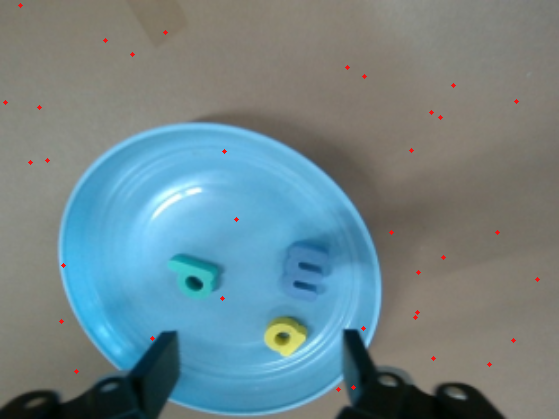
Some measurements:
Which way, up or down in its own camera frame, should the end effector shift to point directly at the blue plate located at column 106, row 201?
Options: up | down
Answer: up
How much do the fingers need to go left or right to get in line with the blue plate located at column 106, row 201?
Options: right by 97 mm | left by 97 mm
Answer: left by 97 mm
